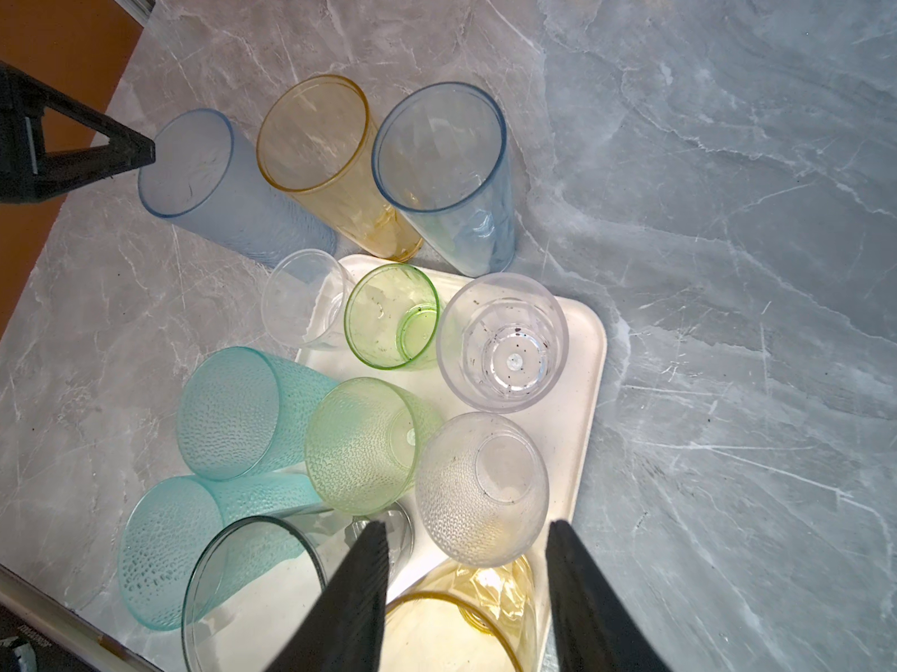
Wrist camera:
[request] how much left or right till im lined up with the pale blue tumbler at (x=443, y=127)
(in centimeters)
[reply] 1.6 centimeters left
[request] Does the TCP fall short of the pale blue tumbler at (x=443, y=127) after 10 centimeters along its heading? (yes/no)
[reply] yes
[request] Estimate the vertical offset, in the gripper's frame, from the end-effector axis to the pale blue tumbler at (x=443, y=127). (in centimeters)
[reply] 8.4 centimeters up
